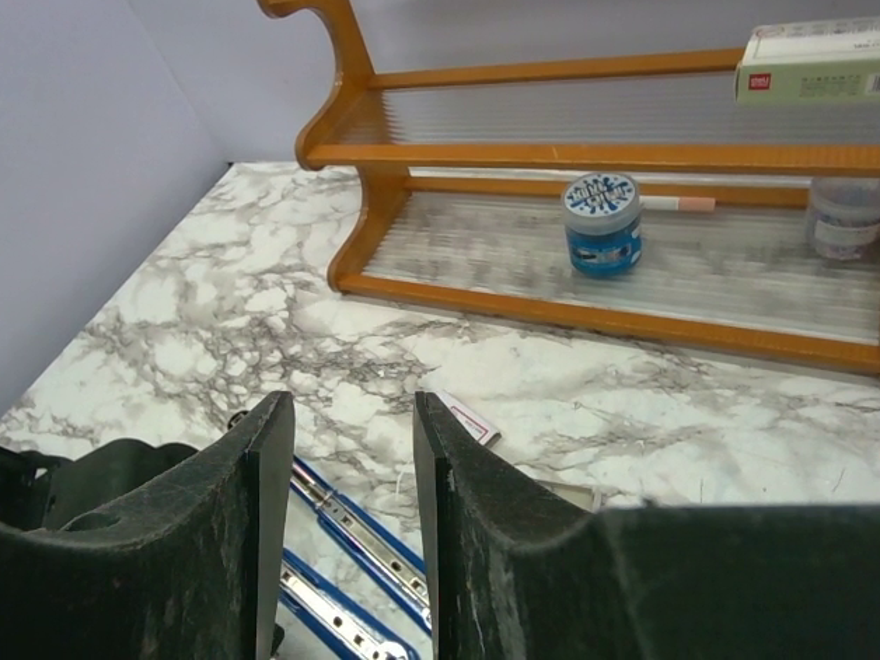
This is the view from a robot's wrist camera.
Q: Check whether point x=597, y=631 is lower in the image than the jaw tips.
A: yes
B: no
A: A: yes
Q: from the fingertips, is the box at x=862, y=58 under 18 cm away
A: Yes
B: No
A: B: No
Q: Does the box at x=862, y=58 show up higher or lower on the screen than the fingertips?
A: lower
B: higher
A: B: higher
